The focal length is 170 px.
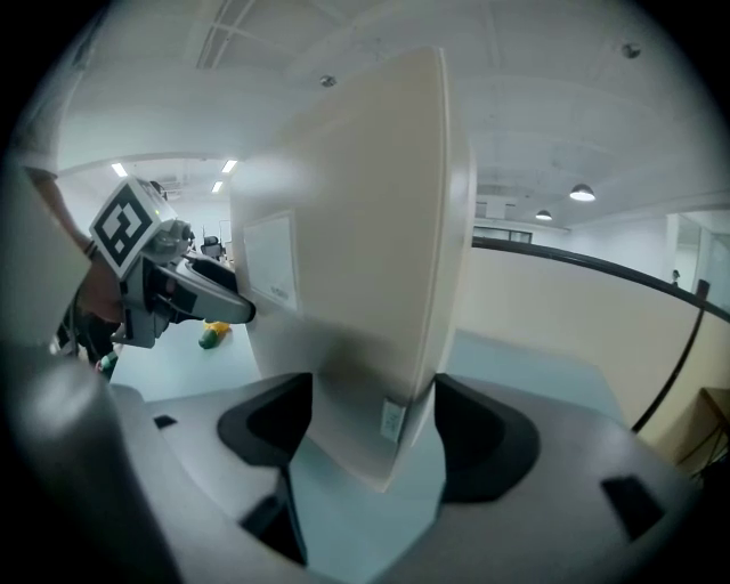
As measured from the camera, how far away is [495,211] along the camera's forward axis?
4.71 m

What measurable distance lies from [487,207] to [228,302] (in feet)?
22.07

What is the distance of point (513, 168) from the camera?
3243mm

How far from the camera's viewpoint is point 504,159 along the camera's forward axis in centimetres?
304.7

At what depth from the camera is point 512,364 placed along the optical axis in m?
0.31

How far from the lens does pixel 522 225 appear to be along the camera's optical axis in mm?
4871

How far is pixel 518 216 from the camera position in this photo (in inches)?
181.86

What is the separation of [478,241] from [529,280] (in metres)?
0.17

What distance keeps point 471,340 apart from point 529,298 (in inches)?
7.40

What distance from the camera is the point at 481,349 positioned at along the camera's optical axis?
0.37m

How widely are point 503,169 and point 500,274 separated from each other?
559.5 cm

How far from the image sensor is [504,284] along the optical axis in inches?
14.86

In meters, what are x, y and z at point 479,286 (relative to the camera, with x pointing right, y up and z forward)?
(0.286, 0.002, 0.416)

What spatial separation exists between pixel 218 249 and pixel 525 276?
3943 millimetres

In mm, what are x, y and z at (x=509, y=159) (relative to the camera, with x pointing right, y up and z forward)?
(3420, 3225, 2977)

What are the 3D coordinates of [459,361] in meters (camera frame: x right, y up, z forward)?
(0.191, -0.163, 0.339)

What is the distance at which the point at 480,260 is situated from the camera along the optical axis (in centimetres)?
40.4
